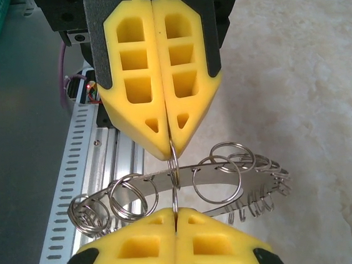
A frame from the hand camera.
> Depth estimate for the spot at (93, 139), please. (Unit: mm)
about 400 millimeters
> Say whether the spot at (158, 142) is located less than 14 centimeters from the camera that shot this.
yes
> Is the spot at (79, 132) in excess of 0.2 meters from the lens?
yes
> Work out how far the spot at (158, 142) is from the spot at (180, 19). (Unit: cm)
about 5.1 centimeters
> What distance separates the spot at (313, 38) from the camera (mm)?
about 491 millimeters
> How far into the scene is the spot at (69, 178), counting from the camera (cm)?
about 36.7 centimeters
